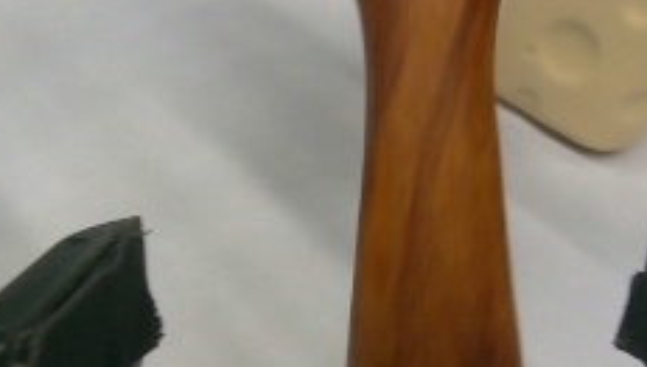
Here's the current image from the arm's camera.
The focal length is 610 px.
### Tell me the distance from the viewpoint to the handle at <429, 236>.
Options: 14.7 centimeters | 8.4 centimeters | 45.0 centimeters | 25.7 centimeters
8.4 centimeters

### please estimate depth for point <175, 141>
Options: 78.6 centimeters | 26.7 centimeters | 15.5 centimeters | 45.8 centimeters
26.7 centimeters

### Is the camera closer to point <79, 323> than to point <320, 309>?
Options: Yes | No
Yes

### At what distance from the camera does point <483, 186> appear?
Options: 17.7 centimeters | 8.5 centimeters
8.5 centimeters

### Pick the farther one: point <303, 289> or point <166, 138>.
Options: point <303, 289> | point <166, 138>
point <166, 138>

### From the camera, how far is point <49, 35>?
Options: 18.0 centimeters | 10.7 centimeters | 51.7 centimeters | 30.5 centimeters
30.5 centimeters

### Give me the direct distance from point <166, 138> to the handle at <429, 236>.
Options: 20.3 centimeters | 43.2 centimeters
20.3 centimeters

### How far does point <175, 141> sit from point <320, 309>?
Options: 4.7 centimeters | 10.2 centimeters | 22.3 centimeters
10.2 centimeters

